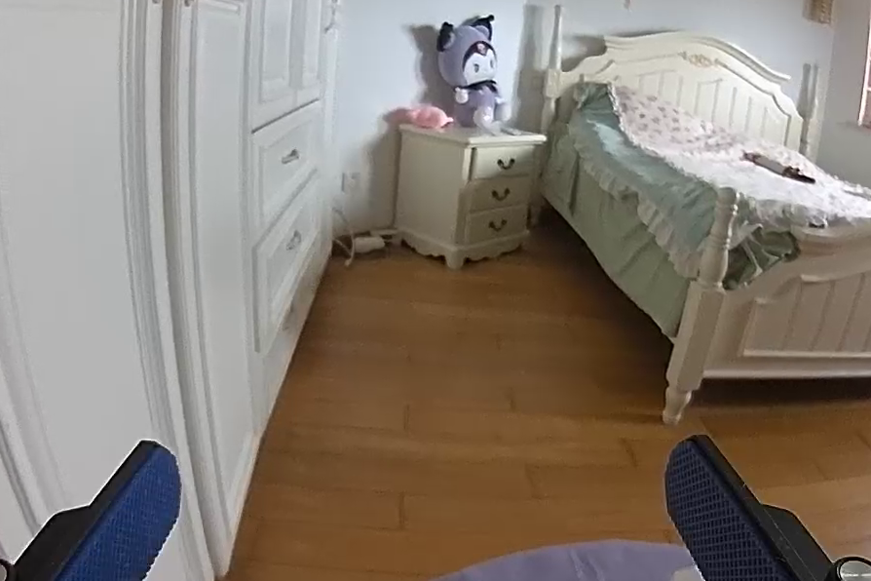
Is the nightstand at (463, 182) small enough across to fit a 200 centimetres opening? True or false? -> True.
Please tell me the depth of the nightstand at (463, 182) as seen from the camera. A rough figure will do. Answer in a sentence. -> The estimated depth of the nightstand at (463, 182) from the camera is 257 centimetres.
